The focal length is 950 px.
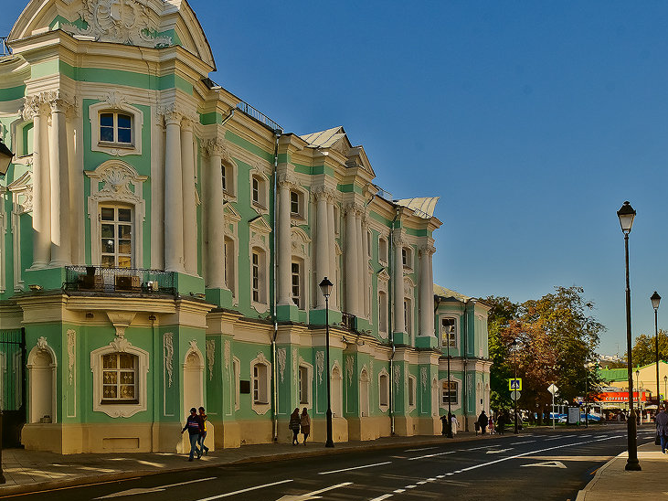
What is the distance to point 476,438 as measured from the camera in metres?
52.1

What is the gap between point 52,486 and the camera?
60.9 ft

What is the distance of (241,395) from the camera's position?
119 ft

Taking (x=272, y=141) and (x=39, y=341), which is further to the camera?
(x=272, y=141)

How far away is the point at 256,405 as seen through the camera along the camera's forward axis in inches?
1477

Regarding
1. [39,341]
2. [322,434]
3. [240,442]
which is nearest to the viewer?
[39,341]

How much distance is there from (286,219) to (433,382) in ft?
67.4

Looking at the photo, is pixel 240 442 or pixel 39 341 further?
pixel 240 442

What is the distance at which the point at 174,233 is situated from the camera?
3081 cm

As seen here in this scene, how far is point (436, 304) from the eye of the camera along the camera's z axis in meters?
66.1

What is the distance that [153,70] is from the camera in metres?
31.2

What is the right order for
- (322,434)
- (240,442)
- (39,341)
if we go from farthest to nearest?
(322,434)
(240,442)
(39,341)

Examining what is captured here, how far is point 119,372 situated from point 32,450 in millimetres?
3422

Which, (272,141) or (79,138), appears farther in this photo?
(272,141)

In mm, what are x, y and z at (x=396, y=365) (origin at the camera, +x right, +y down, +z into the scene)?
(3459, 6380, 53056)

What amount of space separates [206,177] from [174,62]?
203 inches

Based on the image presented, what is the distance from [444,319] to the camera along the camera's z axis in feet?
218

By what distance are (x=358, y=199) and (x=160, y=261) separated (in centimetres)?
1787

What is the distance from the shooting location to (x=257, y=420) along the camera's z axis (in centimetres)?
3736

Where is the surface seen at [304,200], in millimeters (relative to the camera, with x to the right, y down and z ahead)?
(-1323, -2255, 42939)

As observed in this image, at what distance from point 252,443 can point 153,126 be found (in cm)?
1299

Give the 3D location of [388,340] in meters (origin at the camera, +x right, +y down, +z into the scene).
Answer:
(3.04, 4.98, 52.78)

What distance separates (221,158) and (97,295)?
27.2 feet
